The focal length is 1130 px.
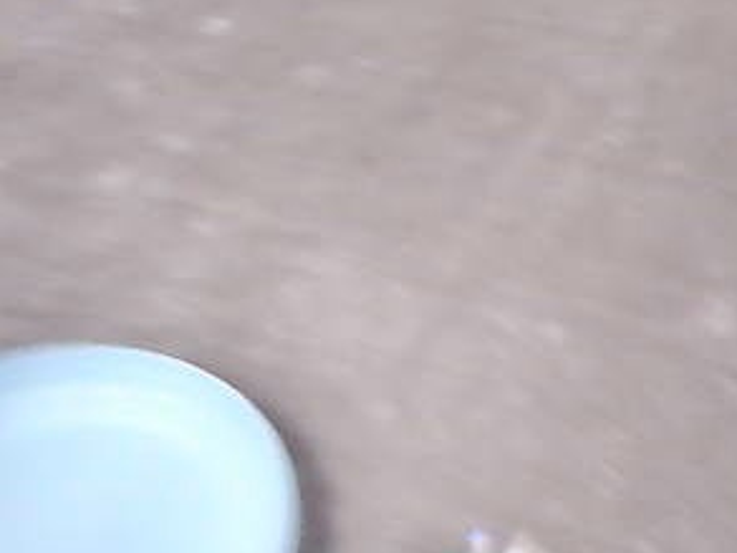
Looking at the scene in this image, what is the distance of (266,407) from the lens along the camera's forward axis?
0.49 m

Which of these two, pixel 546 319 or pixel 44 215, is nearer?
pixel 546 319

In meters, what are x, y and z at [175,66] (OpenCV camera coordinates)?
(-0.109, -0.119, 0.682)

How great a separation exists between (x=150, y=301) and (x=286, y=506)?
15.9 centimetres

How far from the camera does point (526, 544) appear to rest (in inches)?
16.69

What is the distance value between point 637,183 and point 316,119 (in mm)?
180

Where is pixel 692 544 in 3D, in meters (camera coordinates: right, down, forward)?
(0.122, 0.101, 0.414)

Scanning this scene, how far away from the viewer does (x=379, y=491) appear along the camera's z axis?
451 mm

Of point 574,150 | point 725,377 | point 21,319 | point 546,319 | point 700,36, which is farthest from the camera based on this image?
point 700,36

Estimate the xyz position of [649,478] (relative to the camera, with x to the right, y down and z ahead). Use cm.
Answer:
(11.1, 8.0, 43.8)

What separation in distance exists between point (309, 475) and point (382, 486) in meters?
0.03

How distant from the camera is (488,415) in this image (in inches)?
18.56

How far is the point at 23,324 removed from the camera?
543 mm

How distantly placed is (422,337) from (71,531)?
0.543 feet

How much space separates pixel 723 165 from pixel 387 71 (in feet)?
0.66

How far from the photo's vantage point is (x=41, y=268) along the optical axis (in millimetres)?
570

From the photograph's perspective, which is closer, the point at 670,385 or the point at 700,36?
the point at 670,385

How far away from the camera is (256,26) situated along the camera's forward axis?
0.70 metres

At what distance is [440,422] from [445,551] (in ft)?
0.20

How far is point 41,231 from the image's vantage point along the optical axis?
0.59 metres

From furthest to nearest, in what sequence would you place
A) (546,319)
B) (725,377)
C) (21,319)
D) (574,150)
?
1. (574,150)
2. (21,319)
3. (546,319)
4. (725,377)

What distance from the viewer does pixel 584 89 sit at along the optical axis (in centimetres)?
62.5

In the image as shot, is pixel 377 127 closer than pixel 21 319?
No
